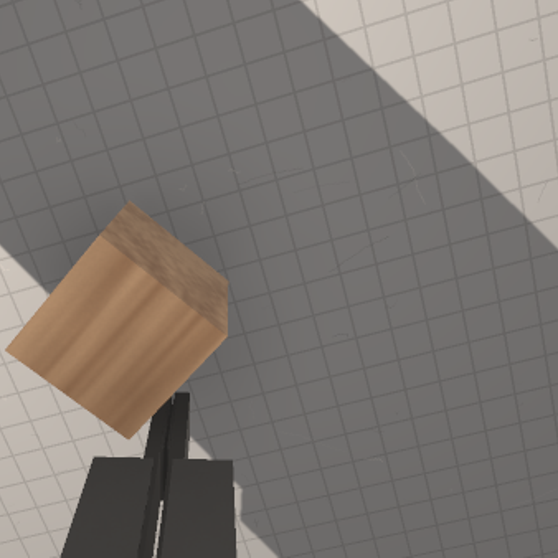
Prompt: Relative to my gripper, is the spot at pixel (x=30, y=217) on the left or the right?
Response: Left.

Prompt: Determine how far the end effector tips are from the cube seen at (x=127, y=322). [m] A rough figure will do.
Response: About 0.04 m.

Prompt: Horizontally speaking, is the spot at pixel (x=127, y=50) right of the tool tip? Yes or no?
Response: No.

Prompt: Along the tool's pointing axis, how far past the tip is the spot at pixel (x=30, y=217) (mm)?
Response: About 16 mm.

